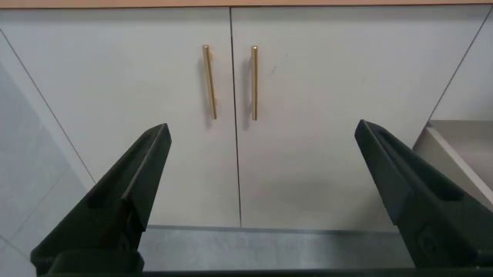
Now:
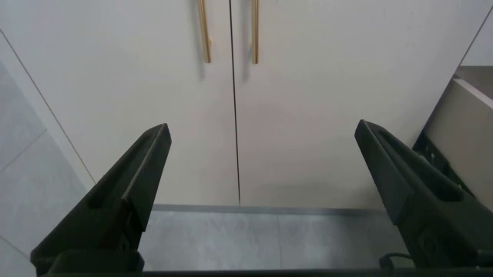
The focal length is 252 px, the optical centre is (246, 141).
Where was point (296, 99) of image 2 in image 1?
[290, 143]
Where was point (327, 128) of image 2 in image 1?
[319, 165]
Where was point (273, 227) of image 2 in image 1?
[271, 245]
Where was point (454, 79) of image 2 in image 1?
[426, 127]
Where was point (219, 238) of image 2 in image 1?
[222, 255]
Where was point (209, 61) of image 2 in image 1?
[215, 115]
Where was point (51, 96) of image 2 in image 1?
[77, 139]
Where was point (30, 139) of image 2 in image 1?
[58, 175]
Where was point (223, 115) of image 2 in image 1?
[227, 154]
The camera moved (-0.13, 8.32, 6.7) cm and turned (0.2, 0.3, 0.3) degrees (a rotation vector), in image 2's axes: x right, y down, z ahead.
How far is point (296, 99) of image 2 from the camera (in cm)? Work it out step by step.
In image 1: (290, 143)
Lens distortion: small
With the camera's turn undone = (290, 143) rotated by (-0.2, -0.3, -0.3) degrees = (289, 144)
Disparity in y = 144 - 99 = 45 px
Pixels from centre = 144 - 141 = 3 px
Depth = (focal length · move down - pixels from centre · move ahead) / disparity = (252 · 8.32 - 3 · 6.7) / 45 = (2096.64 - 20.1) / 45 = 2076.54 / 45 = 46.1 cm
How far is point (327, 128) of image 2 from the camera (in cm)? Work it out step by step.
In image 1: (319, 165)
Lens distortion: small
With the camera's turn undone = (319, 165) rotated by (-0.2, -0.3, -0.3) degrees = (318, 165)
Disparity in y = 165 - 128 = 37 px
Pixels from centre = 165 - 141 = 24 px
Depth = (focal length · move down - pixels from centre · move ahead) / disparity = (252 · 8.32 - 24 · 6.7) / 37 = (2096.64 - 160.8) / 37 = 1935.84 / 37 = 52.3 cm
